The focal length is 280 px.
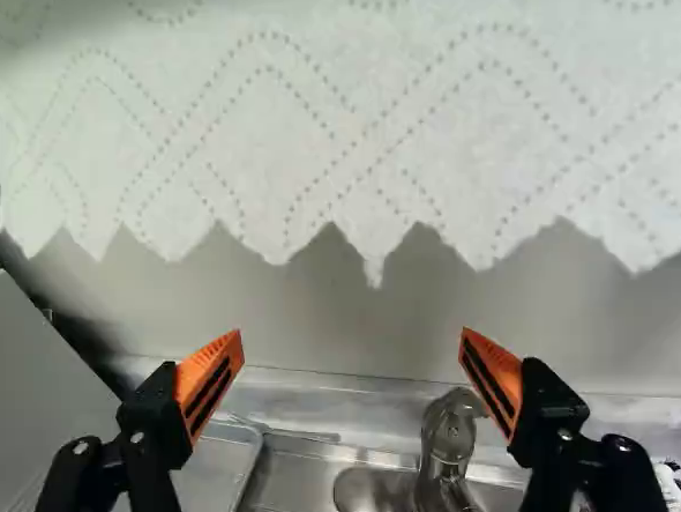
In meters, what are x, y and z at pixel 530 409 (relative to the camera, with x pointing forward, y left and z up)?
(0.106, -0.077, -0.063)

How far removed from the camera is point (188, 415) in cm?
12.0

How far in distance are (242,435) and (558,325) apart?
0.45 meters

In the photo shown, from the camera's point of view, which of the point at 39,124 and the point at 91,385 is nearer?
the point at 39,124

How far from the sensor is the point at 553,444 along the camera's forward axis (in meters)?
0.09

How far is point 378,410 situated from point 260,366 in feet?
0.63

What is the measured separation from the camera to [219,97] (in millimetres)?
95

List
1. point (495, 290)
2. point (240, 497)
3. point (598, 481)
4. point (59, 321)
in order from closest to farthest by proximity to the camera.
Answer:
point (598, 481) < point (495, 290) < point (240, 497) < point (59, 321)

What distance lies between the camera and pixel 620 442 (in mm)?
93

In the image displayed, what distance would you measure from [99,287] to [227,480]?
32.9 cm

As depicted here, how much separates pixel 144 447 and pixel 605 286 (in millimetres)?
368

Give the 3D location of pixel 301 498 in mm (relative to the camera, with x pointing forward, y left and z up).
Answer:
(346, 52, -323)

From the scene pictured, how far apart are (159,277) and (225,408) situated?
24.2 cm

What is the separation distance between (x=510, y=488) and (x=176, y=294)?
19.72 inches

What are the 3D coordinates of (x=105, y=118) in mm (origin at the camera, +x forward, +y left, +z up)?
(69, 56, 33)

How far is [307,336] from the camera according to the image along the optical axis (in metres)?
0.37

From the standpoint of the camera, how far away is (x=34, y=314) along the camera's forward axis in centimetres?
32.8

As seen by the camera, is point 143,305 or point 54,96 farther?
point 143,305

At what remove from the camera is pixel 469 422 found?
22.4 cm

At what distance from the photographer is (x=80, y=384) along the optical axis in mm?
373

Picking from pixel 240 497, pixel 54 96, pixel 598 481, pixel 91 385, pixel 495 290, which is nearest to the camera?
pixel 54 96

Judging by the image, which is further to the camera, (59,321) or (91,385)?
(59,321)

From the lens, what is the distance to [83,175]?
0.07 m
